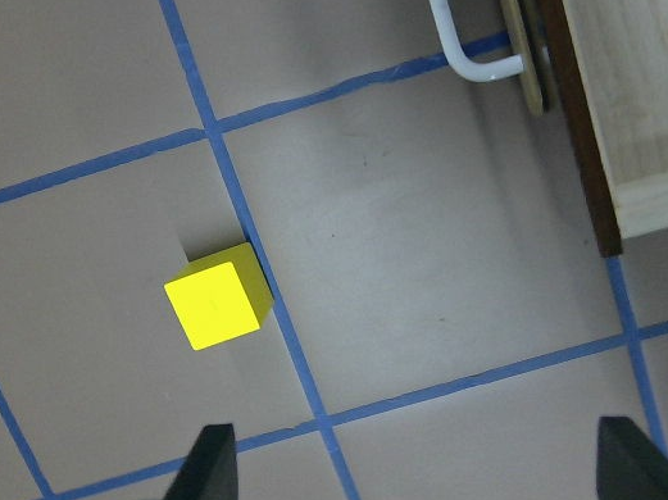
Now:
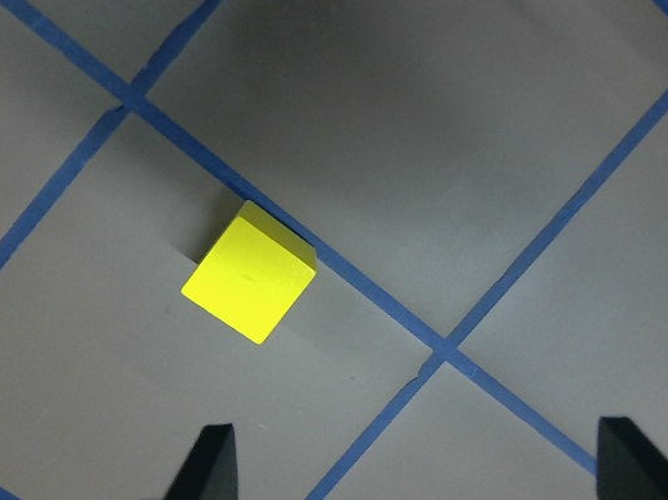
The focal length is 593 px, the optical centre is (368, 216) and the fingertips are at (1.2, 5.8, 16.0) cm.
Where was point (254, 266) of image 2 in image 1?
[221, 298]
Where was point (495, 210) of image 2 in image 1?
[412, 351]
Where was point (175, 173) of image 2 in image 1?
[210, 196]
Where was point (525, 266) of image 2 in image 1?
[412, 400]
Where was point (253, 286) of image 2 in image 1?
[213, 311]
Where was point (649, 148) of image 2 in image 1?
[549, 374]
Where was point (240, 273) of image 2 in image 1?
[209, 298]
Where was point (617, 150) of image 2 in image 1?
[523, 363]
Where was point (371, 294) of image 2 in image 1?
[294, 353]
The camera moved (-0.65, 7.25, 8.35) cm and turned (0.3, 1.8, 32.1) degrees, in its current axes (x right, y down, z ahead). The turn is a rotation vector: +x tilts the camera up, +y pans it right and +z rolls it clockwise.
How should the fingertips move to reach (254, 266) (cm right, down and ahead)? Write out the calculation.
In image 1: (221, 298)
Lens distortion: small
With the camera's turn undone = (221, 298) rotated by (-0.3, -1.8, -32.1) degrees = (270, 373)
Disparity in y = 373 − 266 = 107 px
Pixels from centre = 373 − 216 = 157 px
Depth = (focal length × move down − pixels from centre × move ahead) / disparity = (593 × 7.25 − 157 × 8.35) / 107 = (4299.25 − 1310.95) / 107 = 2988.3 / 107 = 27.9 cm
Right of the camera = (x − centre x) × depth / focal length = (254 − 368) × 27.9 / 593 = -5.4 cm
Down from the camera = (y − centre y) × depth / focal length = (266 − 216) × 27.9 / 593 = 2.4 cm
Offset = (right, down, depth) − fingertips = (-5.4, 2.4, 27.9) − (1.2, 5.8, 16.0) = (-6.6, -3.4, 11.9) cm
Is that point where the fingertips would close? no
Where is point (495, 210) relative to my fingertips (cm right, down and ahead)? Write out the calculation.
In image 1: (412, 351)
Lens distortion: small
With the camera's turn undone = (412, 351) rotated by (-0.3, -1.8, -32.1) degrees = (460, 315)
Disparity in y = 315 − 210 = 105 px
Pixels from centre = 315 − 216 = 99 px
Depth = (focal length × move down − pixels from centre × move ahead) / disparity = (593 × 7.25 − 99 × 8.35) / 105 = (4299.25 − 826.65) / 105 = 3472.6 / 105 = 33.1 cm
Right of the camera = (x − centre x) × depth / focal length = (495 − 368) × 33.1 / 593 = 7.1 cm
Down from the camera = (y − centre y) × depth / focal length = (210 − 216) × 33.1 / 593 = -0.3 cm
Offset = (right, down, depth) − fingertips = (7.1, -0.3, 33.1) − (1.2, 5.8, 16.0) = (5.9, -6.1, 17.1) cm
Is that point where the fingertips would close? no
